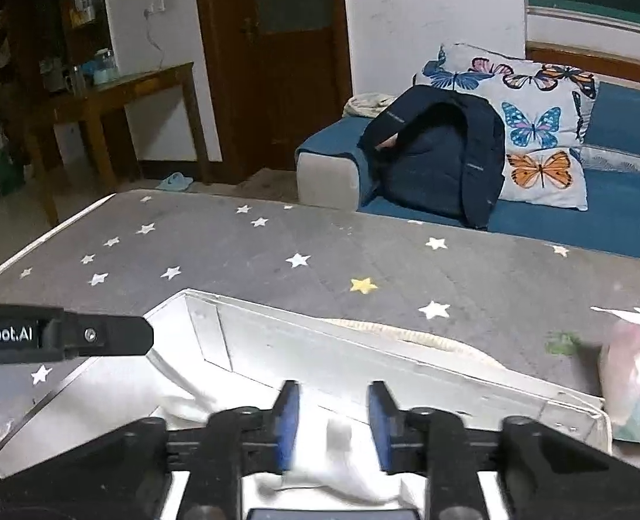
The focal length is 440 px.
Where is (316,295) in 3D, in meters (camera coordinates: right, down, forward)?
(-0.003, 0.033, 0.401)

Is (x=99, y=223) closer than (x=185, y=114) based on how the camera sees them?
Yes

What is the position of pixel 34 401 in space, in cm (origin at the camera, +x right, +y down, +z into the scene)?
(-25.2, 11.9, 30.7)

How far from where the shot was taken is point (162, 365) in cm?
28.0

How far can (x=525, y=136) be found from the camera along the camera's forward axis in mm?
1297

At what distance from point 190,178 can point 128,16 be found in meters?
1.198

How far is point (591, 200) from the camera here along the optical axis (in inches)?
48.74

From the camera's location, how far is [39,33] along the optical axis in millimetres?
3033

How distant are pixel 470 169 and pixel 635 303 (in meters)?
0.848

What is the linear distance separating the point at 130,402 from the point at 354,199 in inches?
41.27

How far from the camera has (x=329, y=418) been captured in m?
0.259

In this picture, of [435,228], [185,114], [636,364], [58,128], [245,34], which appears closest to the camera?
[636,364]

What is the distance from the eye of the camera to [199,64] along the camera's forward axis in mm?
2269

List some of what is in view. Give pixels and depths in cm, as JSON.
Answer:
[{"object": "white cloth", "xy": [338, 472], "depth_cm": 21.4}]

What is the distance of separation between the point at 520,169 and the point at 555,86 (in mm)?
352

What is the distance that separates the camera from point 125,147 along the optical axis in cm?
286.2

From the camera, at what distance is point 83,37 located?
8.569 feet

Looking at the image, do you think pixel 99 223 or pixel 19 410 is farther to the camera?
pixel 99 223
